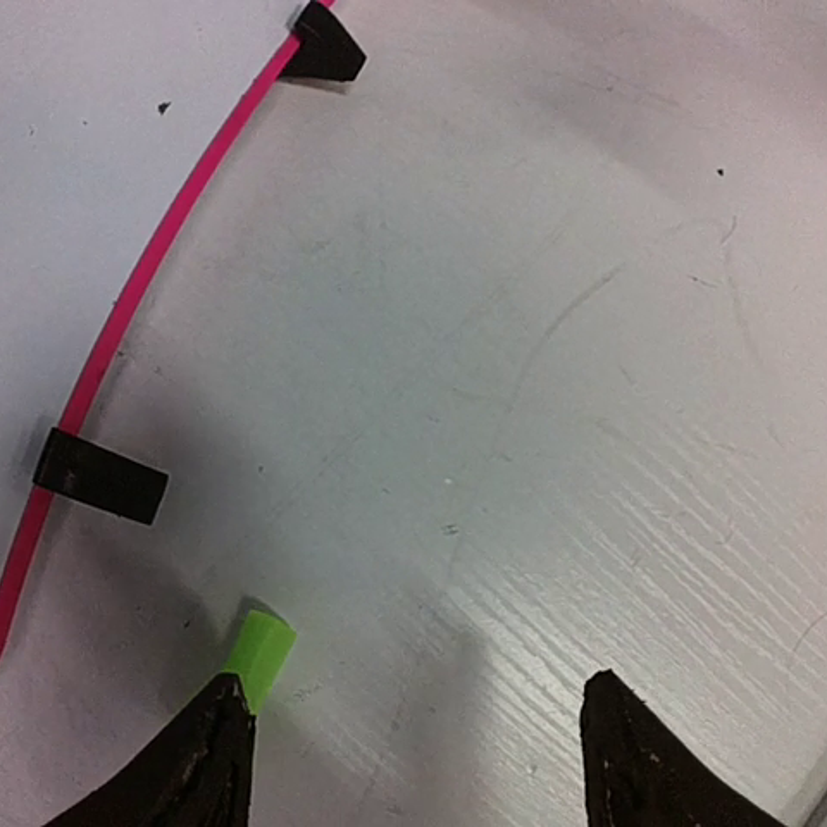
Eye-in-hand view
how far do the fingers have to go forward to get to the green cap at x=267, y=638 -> 1.2 in
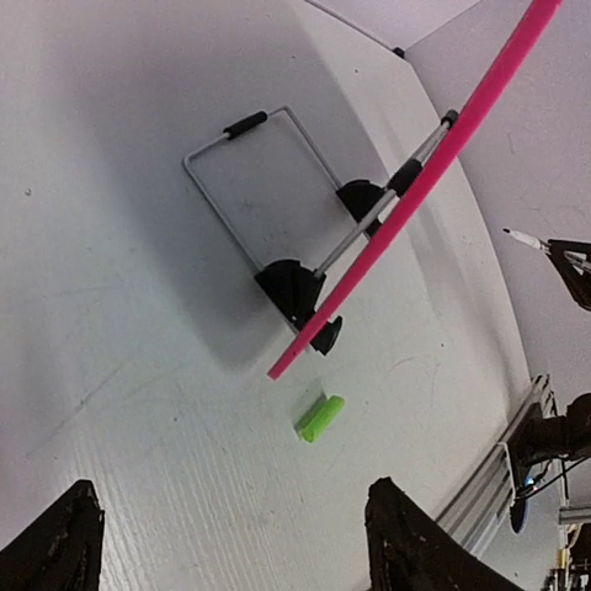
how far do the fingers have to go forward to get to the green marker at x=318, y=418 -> 5.9 in
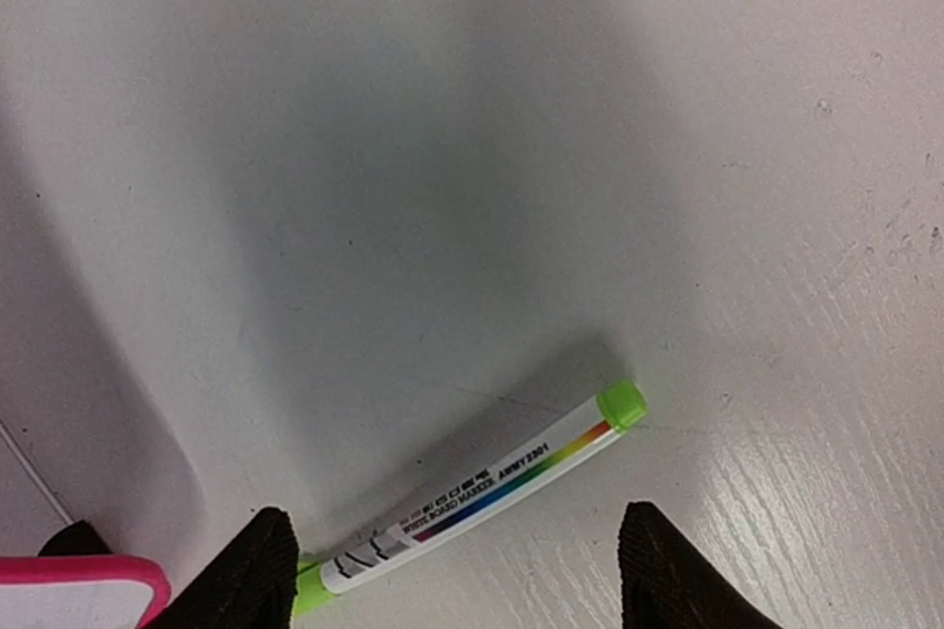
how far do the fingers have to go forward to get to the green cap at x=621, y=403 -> 1.0 in
